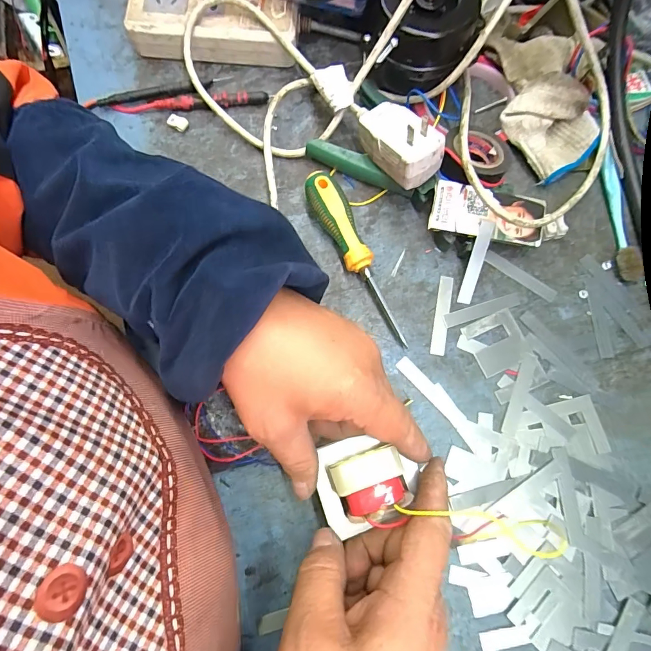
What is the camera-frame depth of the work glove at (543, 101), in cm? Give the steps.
Edges: (504, 37), (544, 185)
True size parallel to the image plane ≈ 13.2 cm
Size in pixels = √((544 − 504)² + (185 − 37)²) = 153 px
Focal length ≈ 390 px
Distance = focal length × true size ÷ size in pixels = 390 × 13.2 ÷ 153 = 33.6 cm
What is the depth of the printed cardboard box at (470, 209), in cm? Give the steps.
Edges: (430, 212), (542, 231)
True size parallel to the image plane ≈ 8.9 cm
Size in pixels = √((542 − 430)² + (231 − 212)²) = 114 px
Distance = focal length × true size ÷ size in pixels = 390 × 8.9 ÷ 114 = 30.4 cm
